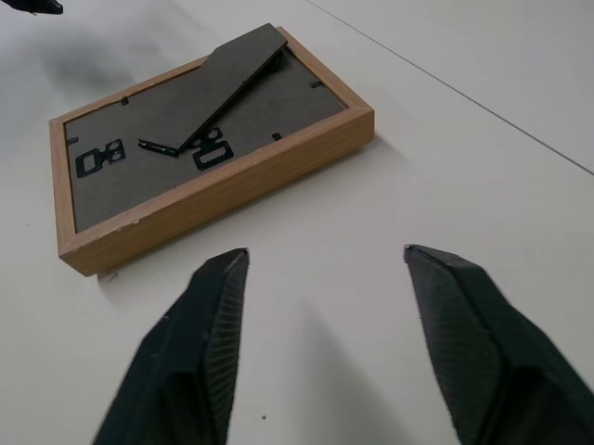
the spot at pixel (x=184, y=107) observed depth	209 mm
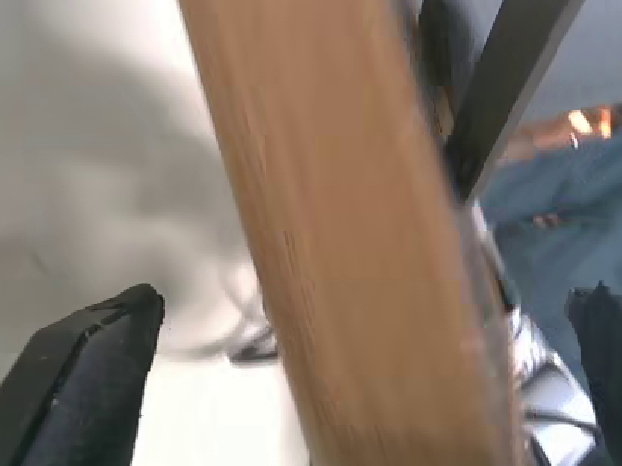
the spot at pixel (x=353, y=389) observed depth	70 mm
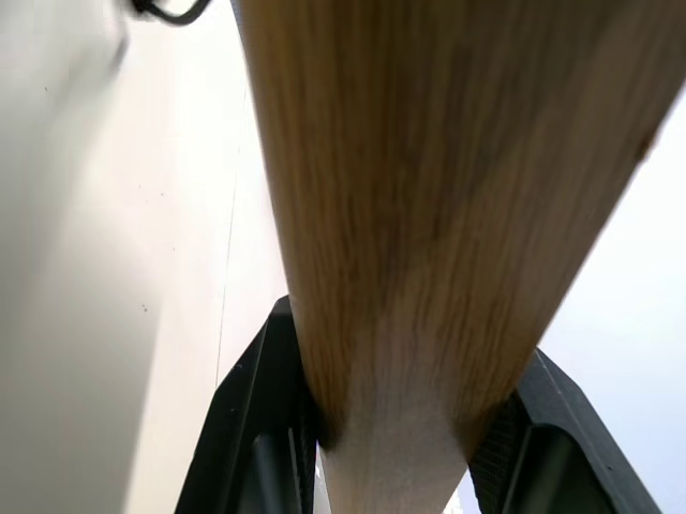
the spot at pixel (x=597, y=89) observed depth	41 mm
